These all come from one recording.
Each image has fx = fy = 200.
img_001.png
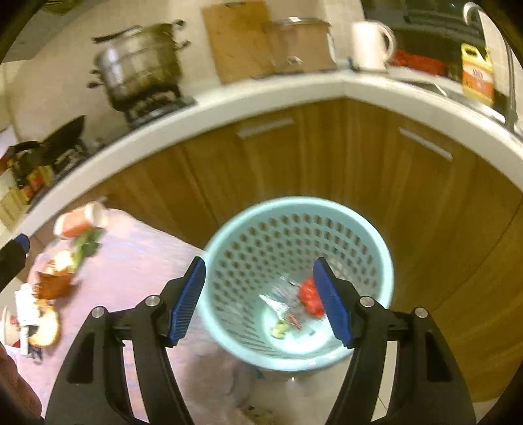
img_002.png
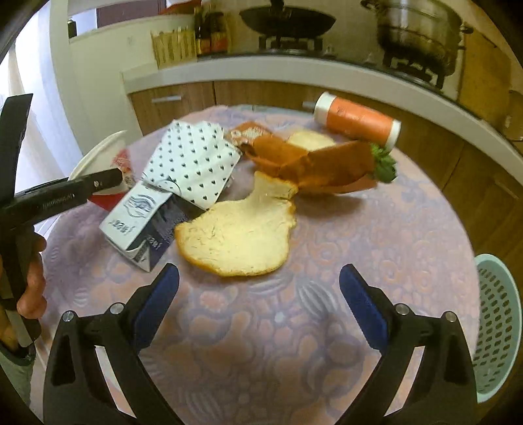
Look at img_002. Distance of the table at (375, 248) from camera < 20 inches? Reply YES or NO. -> YES.
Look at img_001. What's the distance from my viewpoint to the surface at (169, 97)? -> The surface at (169, 97) sits about 22 inches away.
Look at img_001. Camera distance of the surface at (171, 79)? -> It's roughly 19 inches from the lens.
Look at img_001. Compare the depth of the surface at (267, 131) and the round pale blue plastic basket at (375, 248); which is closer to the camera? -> Should be the round pale blue plastic basket at (375, 248).
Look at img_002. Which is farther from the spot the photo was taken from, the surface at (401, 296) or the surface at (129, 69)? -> The surface at (129, 69).
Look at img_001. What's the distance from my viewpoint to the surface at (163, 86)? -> Its depth is about 19 inches.
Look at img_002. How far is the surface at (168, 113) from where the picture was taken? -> About 21 inches.
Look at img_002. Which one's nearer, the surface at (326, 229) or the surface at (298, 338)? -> The surface at (298, 338) is nearer.
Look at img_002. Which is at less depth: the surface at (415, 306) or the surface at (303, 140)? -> I'd say the surface at (415, 306).
